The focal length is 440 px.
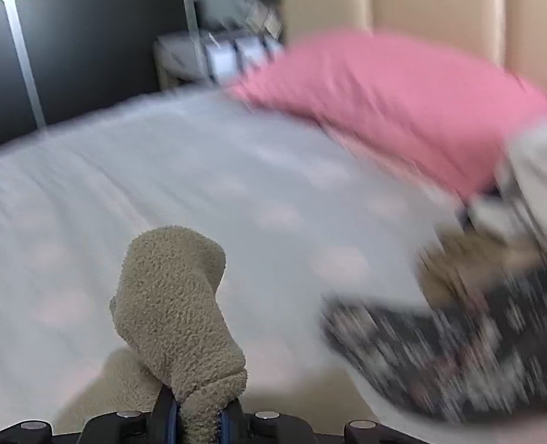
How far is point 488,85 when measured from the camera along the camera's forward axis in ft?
2.50

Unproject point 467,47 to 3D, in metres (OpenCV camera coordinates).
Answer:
(0.509, -0.460, 1.000)

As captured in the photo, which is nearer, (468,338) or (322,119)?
(468,338)

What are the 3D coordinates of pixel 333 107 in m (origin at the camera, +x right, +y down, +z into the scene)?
(0.133, -0.249, 0.928)

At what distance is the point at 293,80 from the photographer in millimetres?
1002

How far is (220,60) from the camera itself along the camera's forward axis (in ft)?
5.14

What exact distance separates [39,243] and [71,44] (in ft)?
5.54

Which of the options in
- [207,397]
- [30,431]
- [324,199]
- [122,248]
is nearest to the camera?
[30,431]

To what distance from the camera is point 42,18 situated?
5.718ft

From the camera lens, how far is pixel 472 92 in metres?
0.75

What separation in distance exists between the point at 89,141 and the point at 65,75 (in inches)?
47.26

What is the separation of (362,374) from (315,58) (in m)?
0.79

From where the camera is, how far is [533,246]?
42.2 cm

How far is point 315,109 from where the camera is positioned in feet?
3.18

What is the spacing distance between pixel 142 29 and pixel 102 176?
61.86 inches

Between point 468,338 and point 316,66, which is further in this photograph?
point 316,66

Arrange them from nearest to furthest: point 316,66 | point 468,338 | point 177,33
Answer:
point 468,338, point 316,66, point 177,33

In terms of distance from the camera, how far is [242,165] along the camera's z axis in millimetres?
796

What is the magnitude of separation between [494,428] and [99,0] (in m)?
2.25

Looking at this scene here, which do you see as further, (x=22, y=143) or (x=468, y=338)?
(x=22, y=143)

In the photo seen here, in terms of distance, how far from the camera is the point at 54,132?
1121 millimetres

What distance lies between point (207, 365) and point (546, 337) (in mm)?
324

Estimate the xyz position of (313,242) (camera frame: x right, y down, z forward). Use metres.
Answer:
(0.052, 0.025, 0.567)
